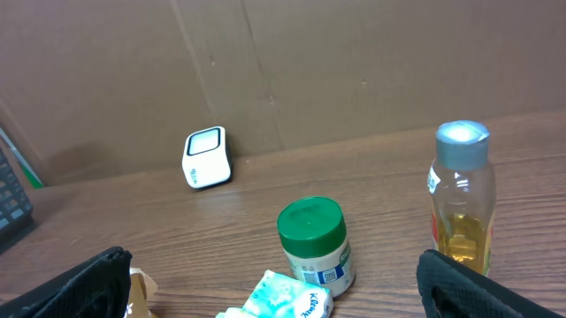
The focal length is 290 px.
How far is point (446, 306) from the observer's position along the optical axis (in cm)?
8.1

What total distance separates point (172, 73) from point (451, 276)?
66.5cm

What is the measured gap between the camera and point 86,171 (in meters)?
0.844

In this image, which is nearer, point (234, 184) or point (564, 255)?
point (564, 255)

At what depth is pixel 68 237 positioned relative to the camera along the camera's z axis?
548mm

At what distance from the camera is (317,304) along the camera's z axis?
25.0cm

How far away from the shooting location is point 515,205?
0.329m

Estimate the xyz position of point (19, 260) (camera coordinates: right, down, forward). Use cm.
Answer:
(-47.7, 18.8, 51.9)

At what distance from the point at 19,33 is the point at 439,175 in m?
0.926

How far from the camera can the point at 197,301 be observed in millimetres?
325

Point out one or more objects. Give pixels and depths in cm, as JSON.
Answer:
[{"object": "brown cardboard wall", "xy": [355, 61], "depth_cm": 54.1}]

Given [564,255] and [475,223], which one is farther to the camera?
[564,255]

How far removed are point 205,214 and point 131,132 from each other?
0.391 m

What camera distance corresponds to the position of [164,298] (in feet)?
1.124

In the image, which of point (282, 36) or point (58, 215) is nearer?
point (282, 36)

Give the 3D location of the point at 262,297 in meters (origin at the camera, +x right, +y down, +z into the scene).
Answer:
(-0.017, 0.132, 0.269)

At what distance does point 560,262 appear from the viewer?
0.256 m

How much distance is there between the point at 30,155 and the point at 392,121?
3.400ft
